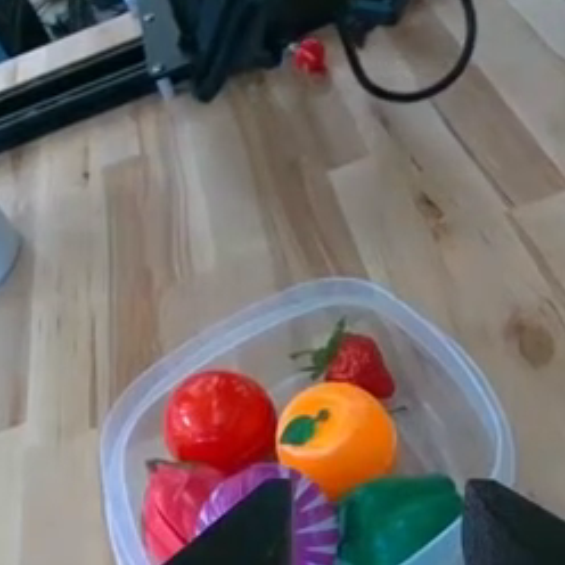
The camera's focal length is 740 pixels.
Q1. The red tomato at <219, 424> or the green pepper: which one is nearer the camera?
Options: the green pepper | the red tomato
A1. the green pepper

Q2. need width of the green pepper
Options: 1.2 cm | 3.1 cm | 5.0 cm | 1.9 cm
A2. 3.1 cm

Q3. How far would I have to move to get from the red tomato at <219, 424> to the strawberry at <347, 361> in a straight line?
Options: 11.6 cm | 6.8 cm | 4.0 cm
A3. 6.8 cm

Q4. How wide should I open the fingers to get around the produce at <336, 427>?
Options: 4.9 cm | 10.1 cm | 20.8 cm
A4. 4.9 cm

Q5. Length of the green pepper (longest side)?
Options: 5.1 cm | 9.9 cm
A5. 5.1 cm

